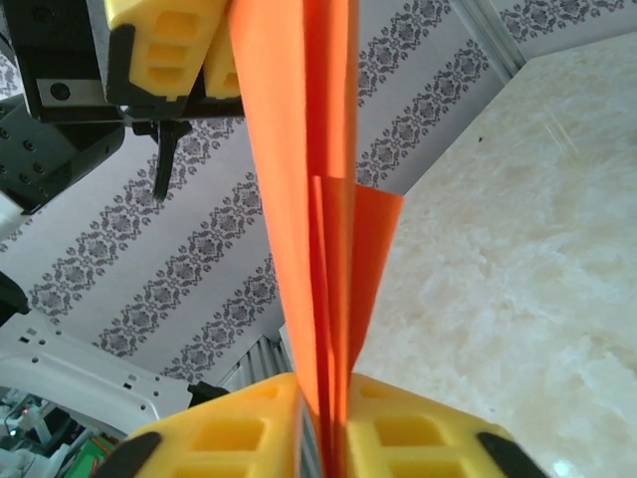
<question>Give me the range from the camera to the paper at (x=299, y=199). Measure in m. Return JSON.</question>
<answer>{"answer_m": 0.070}</answer>
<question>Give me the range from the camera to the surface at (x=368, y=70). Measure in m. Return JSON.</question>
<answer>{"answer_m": 0.703}</answer>
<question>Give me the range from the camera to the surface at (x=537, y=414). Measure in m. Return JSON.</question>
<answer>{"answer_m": 0.306}</answer>
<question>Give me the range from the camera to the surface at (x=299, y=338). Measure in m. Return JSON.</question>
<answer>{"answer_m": 0.078}</answer>
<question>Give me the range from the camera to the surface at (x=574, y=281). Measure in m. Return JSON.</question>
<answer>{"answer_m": 0.360}</answer>
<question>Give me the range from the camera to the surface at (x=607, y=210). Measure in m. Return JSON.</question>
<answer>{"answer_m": 0.385}</answer>
